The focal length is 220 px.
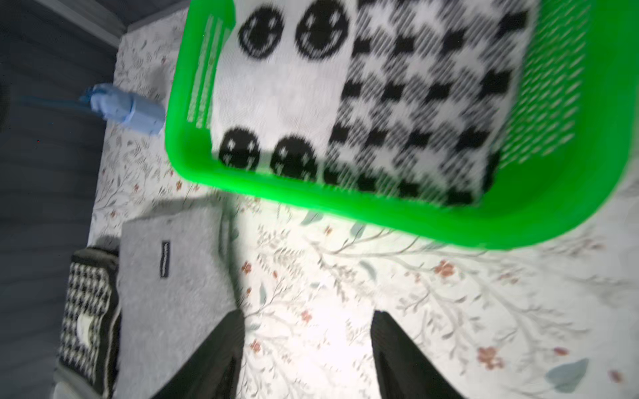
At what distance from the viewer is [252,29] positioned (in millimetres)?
282

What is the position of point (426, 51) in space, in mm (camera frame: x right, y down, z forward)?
(107, -124, 205)

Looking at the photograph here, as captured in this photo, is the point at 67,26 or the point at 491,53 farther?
the point at 67,26

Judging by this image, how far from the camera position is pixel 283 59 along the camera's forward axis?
0.876ft

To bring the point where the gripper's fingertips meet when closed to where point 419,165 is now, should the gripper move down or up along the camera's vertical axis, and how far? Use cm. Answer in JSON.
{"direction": "up", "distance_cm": 7.6}

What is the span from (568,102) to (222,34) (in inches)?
13.34

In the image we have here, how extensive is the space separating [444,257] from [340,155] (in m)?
0.144

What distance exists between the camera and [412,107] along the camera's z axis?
0.207 metres

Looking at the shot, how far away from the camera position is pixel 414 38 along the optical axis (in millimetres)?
211

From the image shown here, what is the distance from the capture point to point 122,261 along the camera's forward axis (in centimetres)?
38.5

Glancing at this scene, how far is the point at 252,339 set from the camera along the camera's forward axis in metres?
0.309

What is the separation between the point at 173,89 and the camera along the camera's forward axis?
0.263m

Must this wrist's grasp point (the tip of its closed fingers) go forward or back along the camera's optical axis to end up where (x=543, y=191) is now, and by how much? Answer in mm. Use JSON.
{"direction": "forward", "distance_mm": 39}

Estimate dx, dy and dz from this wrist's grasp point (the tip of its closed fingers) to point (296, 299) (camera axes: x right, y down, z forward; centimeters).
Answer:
(-1.9, 7.4, 19.3)

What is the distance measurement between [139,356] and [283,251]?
0.912 feet

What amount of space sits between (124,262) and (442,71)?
51.7cm

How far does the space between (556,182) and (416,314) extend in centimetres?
16.4

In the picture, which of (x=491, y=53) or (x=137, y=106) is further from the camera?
(x=137, y=106)

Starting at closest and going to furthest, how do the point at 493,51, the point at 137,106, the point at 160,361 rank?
the point at 493,51
the point at 160,361
the point at 137,106

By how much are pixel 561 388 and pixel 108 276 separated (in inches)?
23.34

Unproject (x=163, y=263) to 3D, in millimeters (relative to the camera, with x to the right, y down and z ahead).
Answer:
(-226, 96, 344)

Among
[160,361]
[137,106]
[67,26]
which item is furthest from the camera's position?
[67,26]

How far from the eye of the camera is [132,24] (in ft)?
1.752

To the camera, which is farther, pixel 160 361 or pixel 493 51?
pixel 160 361

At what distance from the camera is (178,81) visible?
0.860 feet

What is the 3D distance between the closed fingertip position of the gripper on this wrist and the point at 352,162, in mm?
159

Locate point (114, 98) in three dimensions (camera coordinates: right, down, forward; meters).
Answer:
(-0.321, -0.148, 0.364)
